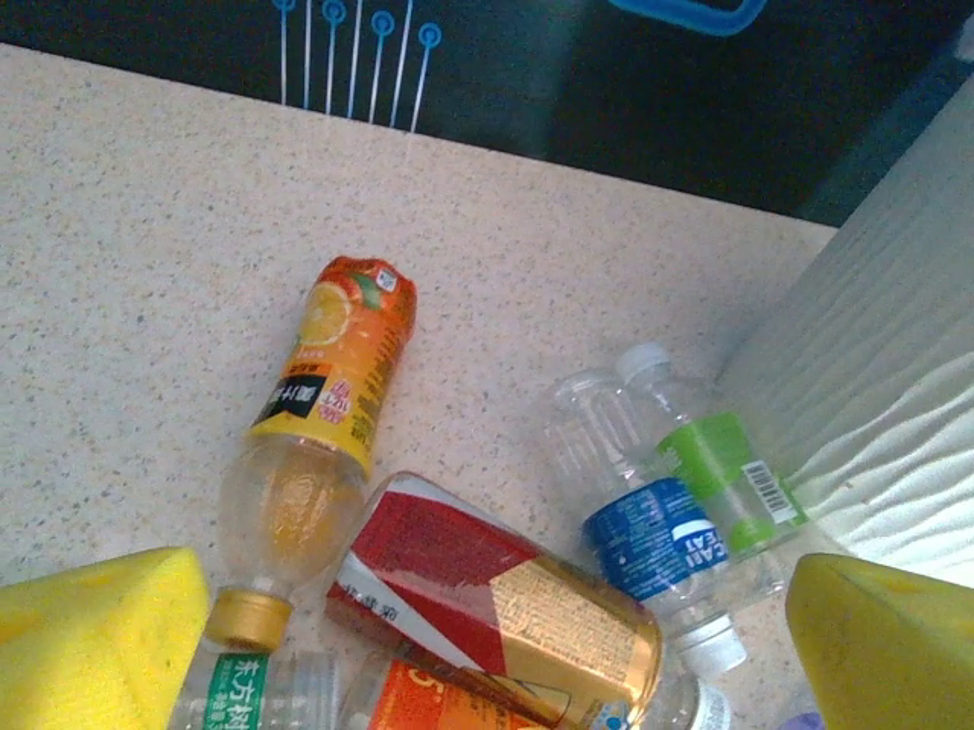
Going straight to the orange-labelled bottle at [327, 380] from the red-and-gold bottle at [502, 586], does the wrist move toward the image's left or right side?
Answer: left
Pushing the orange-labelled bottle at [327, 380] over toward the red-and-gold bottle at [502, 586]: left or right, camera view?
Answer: right
